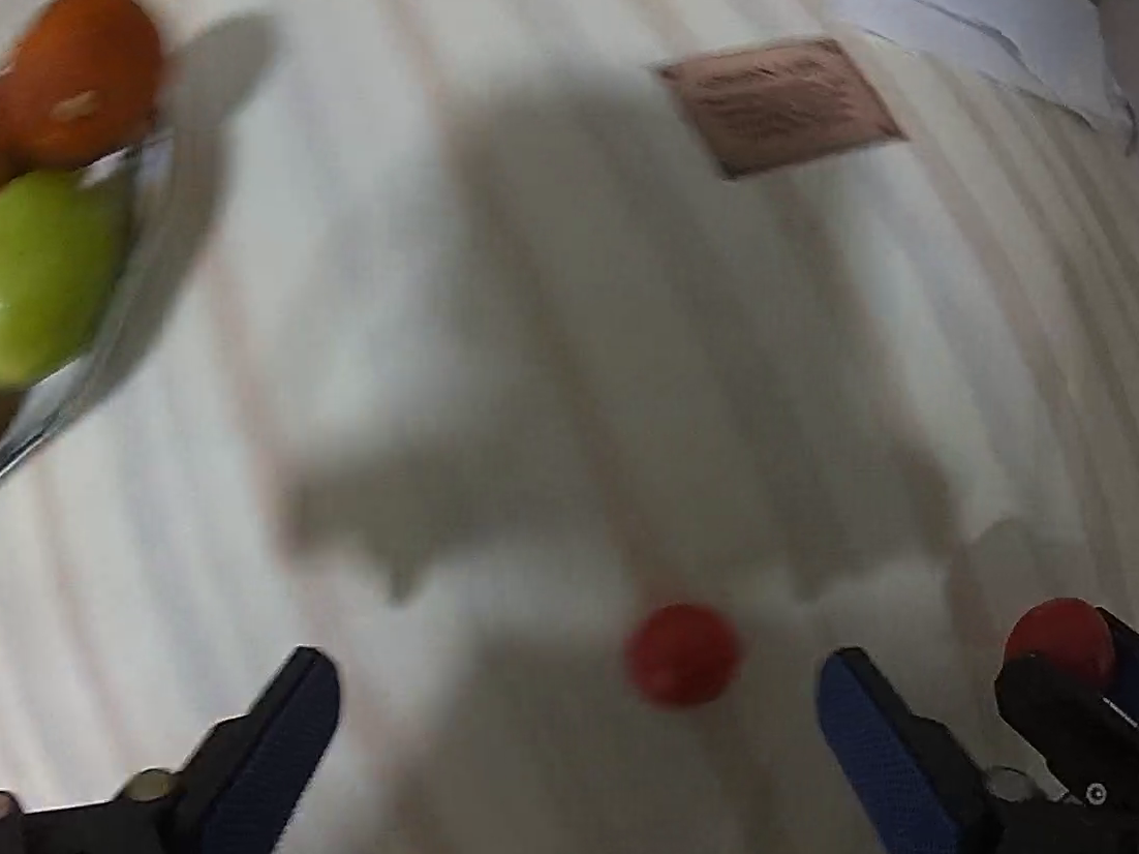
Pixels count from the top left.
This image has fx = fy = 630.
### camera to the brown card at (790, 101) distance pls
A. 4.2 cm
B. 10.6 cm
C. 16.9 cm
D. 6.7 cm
C

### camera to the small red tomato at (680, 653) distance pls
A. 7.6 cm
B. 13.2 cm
B

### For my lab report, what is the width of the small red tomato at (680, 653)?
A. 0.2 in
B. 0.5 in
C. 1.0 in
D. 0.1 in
C

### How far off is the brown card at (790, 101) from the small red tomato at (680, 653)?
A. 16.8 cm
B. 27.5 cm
A

